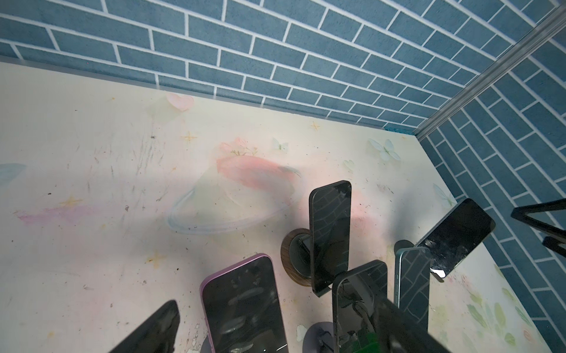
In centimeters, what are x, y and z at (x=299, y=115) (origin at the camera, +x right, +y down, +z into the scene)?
(6.5, -20.1, 54.8)

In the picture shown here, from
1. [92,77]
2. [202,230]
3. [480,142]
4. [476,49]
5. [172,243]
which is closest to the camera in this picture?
[172,243]

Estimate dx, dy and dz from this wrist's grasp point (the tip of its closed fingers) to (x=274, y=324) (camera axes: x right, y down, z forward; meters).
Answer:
(0.000, 0.073, 0.106)

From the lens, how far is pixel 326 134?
55.2cm

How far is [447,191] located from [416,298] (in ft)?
1.734

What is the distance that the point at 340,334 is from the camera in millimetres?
196

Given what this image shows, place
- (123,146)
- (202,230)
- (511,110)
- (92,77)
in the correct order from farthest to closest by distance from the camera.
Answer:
(511,110), (92,77), (123,146), (202,230)

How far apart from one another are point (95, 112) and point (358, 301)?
0.488 meters

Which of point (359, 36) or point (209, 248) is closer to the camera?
point (209, 248)

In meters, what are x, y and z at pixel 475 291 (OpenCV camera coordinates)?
(0.474, 0.216, 0.469)

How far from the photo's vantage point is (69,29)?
13.65 inches

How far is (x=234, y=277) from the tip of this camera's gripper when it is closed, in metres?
0.094

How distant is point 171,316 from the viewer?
0.275 feet

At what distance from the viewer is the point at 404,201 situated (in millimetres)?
533

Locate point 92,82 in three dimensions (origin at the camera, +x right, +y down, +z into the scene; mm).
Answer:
(-345, -196, 375)

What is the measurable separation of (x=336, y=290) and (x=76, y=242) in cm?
32.4

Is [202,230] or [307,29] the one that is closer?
[202,230]

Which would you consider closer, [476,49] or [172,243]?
[172,243]

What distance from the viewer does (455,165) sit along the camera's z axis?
67.6cm

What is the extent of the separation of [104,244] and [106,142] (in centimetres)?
16.5

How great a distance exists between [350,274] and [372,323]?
0.066 metres

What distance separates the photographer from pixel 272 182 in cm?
41.0

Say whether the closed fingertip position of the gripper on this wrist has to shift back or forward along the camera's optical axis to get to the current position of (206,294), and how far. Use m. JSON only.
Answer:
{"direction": "forward", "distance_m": 0.072}

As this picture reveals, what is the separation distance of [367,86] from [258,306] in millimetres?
599

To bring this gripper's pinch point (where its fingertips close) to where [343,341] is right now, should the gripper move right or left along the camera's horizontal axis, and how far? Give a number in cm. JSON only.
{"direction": "right", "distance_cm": 6.9}

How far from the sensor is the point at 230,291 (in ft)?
0.580

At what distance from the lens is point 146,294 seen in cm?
25.6
